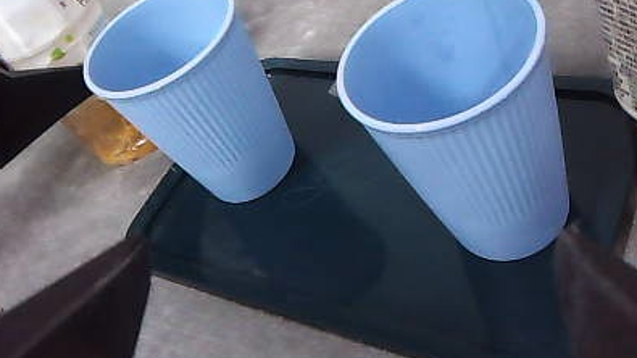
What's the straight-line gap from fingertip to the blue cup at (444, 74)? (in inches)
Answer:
Roughly 8.2 inches
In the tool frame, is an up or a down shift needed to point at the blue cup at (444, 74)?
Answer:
Down
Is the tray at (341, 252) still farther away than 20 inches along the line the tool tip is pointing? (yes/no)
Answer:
No
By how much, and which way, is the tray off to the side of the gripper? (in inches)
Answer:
Left: 0.2 inches
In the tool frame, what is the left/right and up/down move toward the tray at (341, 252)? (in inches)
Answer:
Left: 0.2 inches, down: 5.4 inches
